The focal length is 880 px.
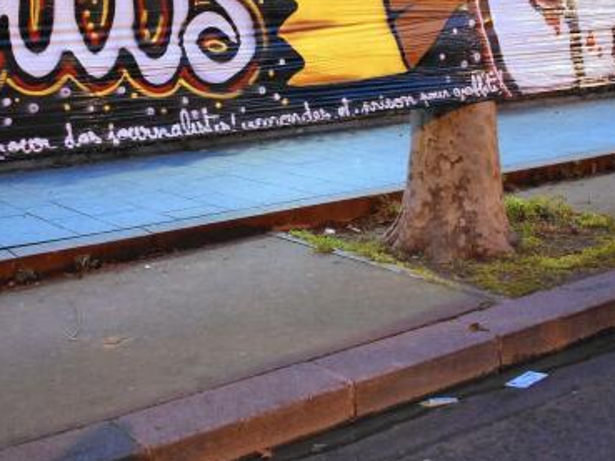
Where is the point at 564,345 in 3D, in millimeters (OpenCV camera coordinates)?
(1409, 621, 5082)

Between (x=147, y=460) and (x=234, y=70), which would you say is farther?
(x=234, y=70)

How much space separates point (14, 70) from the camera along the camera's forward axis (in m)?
4.53

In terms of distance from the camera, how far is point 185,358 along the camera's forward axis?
4509 mm

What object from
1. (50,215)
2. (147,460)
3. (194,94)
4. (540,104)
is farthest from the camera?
(540,104)

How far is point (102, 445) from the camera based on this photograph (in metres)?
3.61

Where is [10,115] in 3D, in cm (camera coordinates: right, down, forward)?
(-158, -61, 456)

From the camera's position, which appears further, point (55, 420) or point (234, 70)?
point (234, 70)

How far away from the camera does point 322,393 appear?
4.11 meters

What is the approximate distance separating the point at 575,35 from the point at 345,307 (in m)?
3.35

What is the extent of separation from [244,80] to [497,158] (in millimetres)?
1922

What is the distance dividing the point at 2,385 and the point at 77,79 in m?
1.68

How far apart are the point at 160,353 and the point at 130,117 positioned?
53.9 inches

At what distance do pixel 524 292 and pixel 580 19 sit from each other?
111 inches

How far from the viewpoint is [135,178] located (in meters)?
8.67

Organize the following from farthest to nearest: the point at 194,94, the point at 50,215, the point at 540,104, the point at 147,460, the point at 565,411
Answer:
the point at 540,104
the point at 50,215
the point at 194,94
the point at 565,411
the point at 147,460

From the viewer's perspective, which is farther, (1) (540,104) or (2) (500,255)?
(1) (540,104)

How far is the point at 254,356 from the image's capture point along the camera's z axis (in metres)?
4.52

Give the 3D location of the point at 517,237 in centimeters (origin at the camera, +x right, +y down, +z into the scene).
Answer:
(147, 3, 635)

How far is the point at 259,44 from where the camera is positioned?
5450 millimetres

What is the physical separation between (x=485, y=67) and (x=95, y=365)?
11.5 feet

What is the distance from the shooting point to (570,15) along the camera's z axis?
7038mm

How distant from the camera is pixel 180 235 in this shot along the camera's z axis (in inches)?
258
